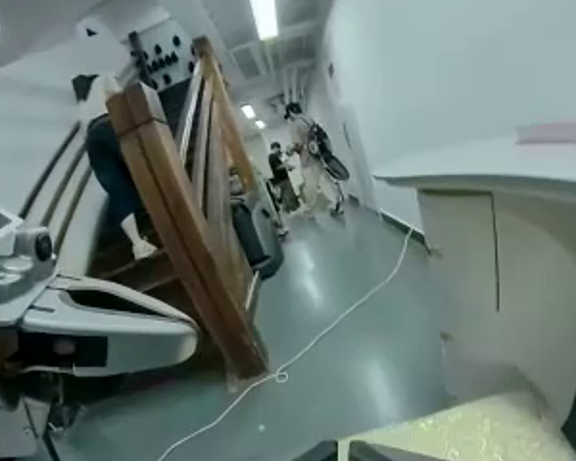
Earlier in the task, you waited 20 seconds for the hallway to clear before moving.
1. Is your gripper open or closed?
I can't tell for sure, because only a small dark part of it shows at the bottom edge.
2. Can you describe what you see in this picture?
A tilted view of an indoor hallway with a wooden-railed staircase on the left that someone is climbing, a few people standing farther down the hall, and a white cord running along the shiny floor.
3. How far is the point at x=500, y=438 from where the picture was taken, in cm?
Approx. 26 cm.
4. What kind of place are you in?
I'm in an indoor hallway beside a staircase.
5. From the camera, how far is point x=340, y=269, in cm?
Approx. 201 cm.
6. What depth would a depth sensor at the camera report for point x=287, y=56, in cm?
Approx. 369 cm.
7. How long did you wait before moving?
20 seconds
